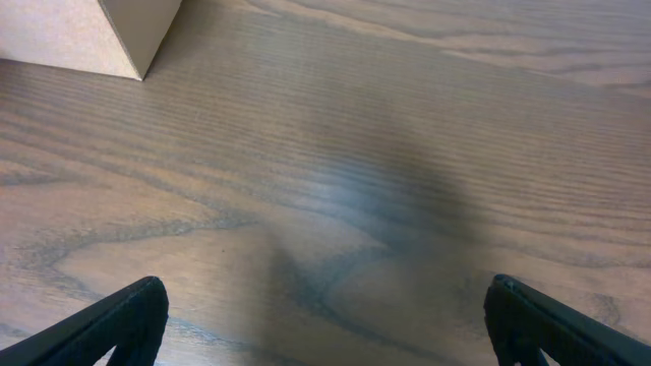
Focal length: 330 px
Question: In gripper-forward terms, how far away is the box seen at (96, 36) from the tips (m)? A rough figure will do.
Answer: 0.15 metres.

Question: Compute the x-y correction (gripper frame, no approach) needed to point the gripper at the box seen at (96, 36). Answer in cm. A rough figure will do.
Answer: Left by 14 centimetres, then up by 7 centimetres.

